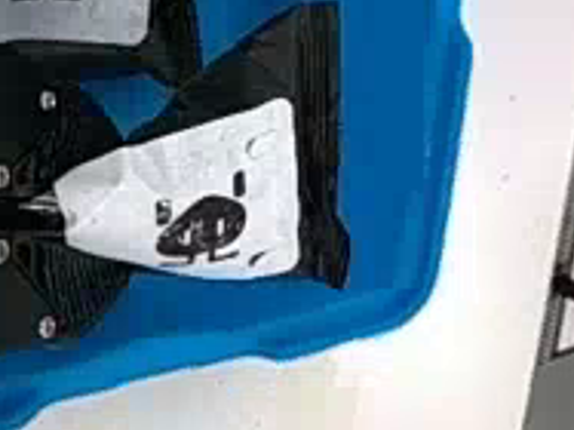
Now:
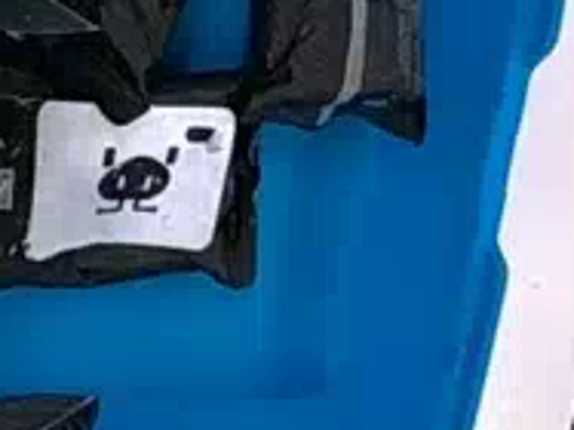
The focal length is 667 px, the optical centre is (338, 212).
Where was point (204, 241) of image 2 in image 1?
[140, 34]
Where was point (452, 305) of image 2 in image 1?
[416, 92]
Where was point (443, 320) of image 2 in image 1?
[408, 110]
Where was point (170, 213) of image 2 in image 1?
[96, 0]
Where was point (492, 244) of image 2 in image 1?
[454, 19]
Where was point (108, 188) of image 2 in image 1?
out of view
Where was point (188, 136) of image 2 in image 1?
out of view
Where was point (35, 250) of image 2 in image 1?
out of view
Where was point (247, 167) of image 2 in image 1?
out of view
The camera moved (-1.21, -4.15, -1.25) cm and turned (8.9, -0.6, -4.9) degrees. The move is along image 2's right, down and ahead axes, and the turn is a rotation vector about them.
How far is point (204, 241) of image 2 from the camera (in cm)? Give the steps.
Match in image 1: (140, 34)
Lens distortion: small
Corrected for the turn = (140, 34) rotated by (-8.9, 0.6, 4.9) degrees = (164, 126)
Parallax in y = 126 - 241 = -115 px
Pixels from centre = 126 - 212 = -86 px
Depth = (focal length * move down - pixels from centre * move ahead) / parallax = (667 * (-4.15) - (-86) * (-1.25)) / (-115) = (-2768.05 - 107.5) / (-115) = -2875.55 / (-115) = 25.0 cm
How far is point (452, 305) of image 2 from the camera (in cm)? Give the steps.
Match in image 1: (416, 92)
Lens distortion: small
Corrected for the turn = (416, 92) rotated by (-8.9, 0.6, 4.9) degrees = (427, 204)
Parallax in y = 204 - 305 = -101 px
Pixels from centre = 204 - 212 = -8 px
Depth = (focal length * move down - pixels from centre * move ahead) / parallax = (667 * (-4.15) - (-8) * (-1.25)) / (-101) = (-2768.05 - 10) / (-101) = -2778.05 / (-101) = 27.5 cm
